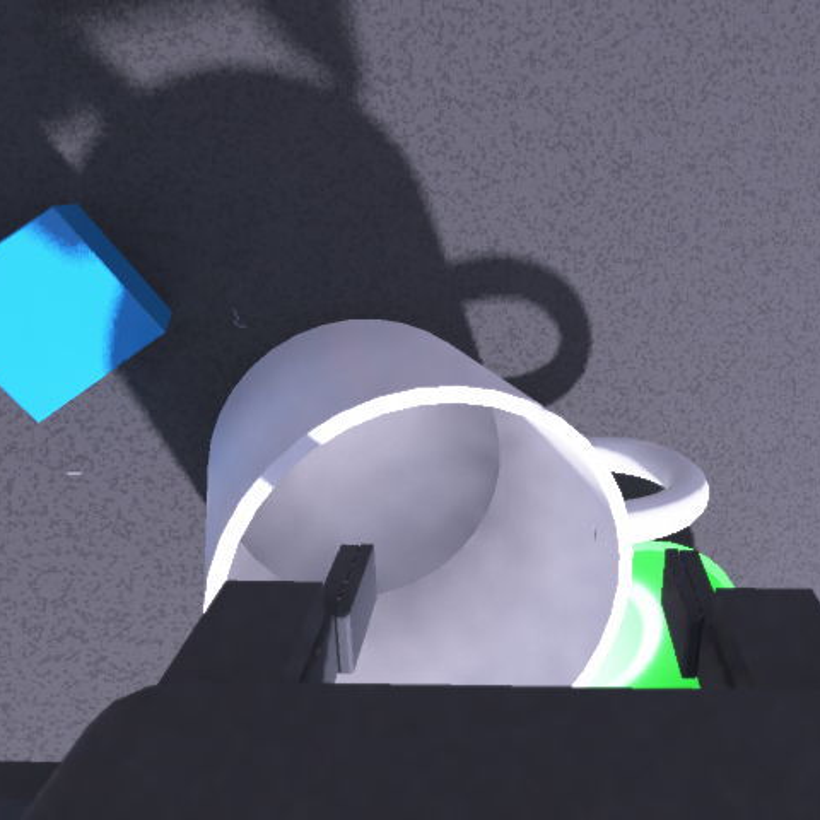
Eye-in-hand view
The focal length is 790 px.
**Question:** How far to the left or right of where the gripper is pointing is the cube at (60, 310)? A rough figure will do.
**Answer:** 9 centimeters to the left

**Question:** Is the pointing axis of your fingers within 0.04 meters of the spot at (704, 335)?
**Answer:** no

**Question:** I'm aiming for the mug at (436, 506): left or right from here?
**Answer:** left

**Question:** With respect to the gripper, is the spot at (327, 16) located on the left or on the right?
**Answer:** left

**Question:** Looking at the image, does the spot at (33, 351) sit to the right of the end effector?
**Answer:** no

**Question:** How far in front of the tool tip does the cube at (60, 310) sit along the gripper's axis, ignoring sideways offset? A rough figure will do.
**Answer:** 5 centimeters

